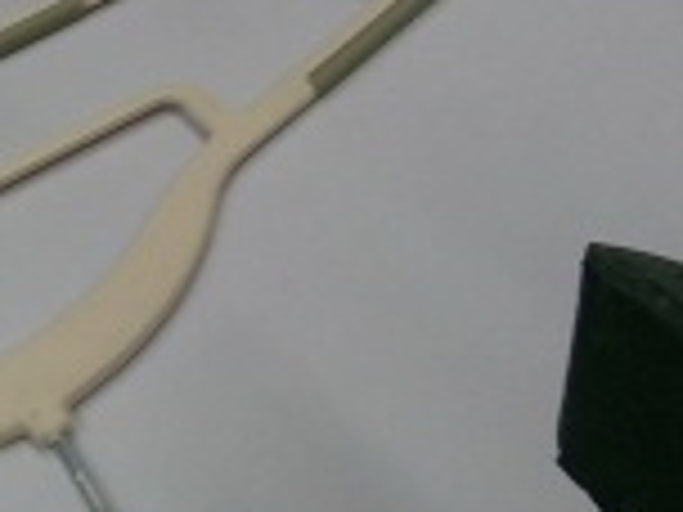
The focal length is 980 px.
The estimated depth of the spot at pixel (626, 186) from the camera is 22.8 cm.
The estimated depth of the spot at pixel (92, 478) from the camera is 17.8 cm.
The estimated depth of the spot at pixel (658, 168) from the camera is 23.2 cm.
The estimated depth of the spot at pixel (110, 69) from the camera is 25.6 cm.
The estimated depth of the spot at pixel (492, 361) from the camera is 19.7 cm.
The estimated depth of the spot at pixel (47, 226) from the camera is 21.9 cm.
